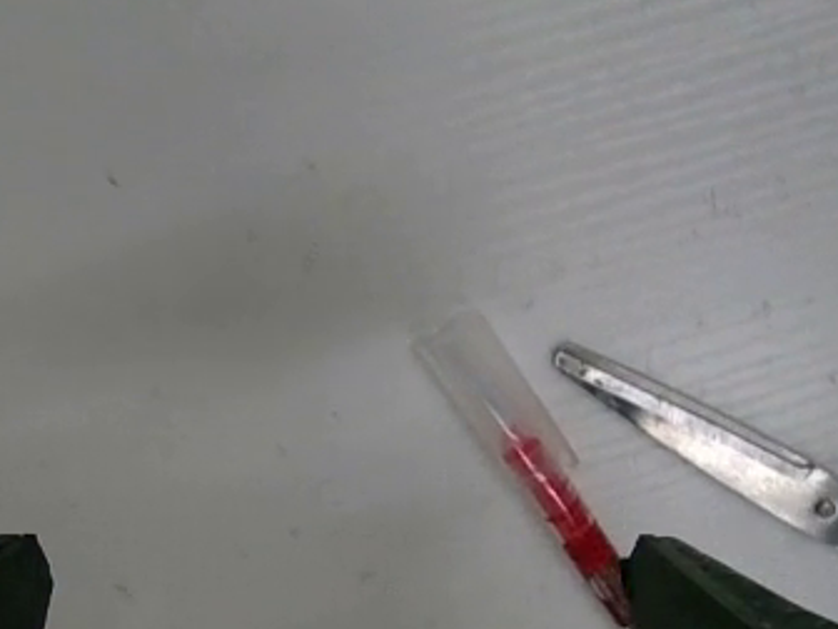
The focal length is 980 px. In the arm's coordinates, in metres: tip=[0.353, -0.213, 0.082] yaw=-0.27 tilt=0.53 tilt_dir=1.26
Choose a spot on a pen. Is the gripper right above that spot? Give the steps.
Pen: pixel (502, 410)
Where the gripper would land: (341, 416)
Gap right in the image: about 0.035 m
Gap up in the image: about 0.001 m
Image right, in the arm's axes = (cos(yaw), sin(yaw)) = (cos(-0.27), sin(-0.27)) = (0.964, -0.267)
Image up, in the arm's axes = (-sin(yaw), cos(yaw)) = (0.267, 0.964)
Move = gap right * image right + gap up * image up = 0.035 * (0.964, -0.267) + 0.001 * (0.267, 0.964) = (0.034, -0.008) m
Goal = tip + move = (0.353, -0.213) + (0.034, -0.008) = (0.387, -0.221) m
Length of the move = sqrt(0.034^2 + (-0.008)^2) = 0.035 m
Lined up (within 0.02 m)? 0.035 >= 0.02, so no
